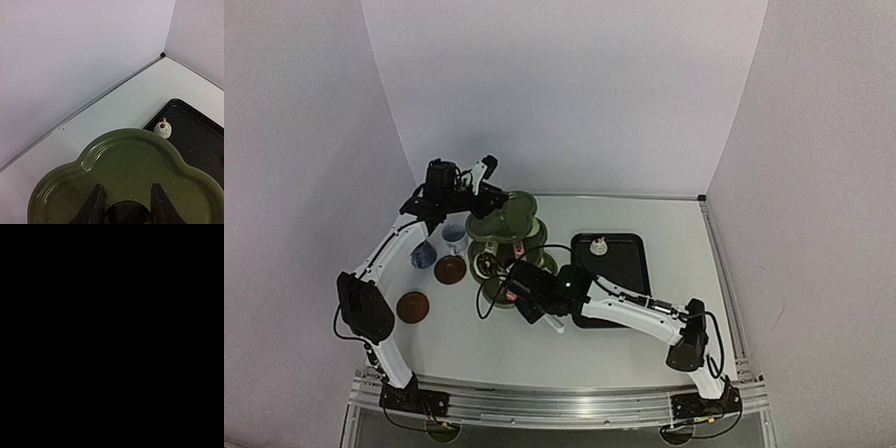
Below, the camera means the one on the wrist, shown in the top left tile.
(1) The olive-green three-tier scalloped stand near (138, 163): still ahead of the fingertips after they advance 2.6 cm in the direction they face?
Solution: Yes.
